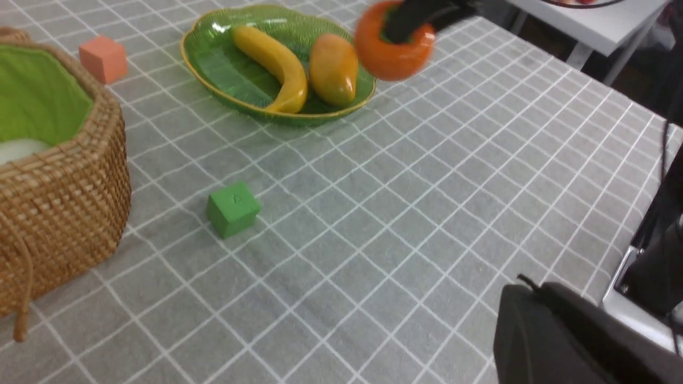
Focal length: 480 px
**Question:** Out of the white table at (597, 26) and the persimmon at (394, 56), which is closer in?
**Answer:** the persimmon

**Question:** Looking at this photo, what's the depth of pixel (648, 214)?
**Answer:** 63.8cm

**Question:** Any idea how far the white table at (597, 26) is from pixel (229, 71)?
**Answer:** 84.1cm

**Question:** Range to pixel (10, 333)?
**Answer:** 35.9cm

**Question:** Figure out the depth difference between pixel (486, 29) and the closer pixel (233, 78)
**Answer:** 31.9cm

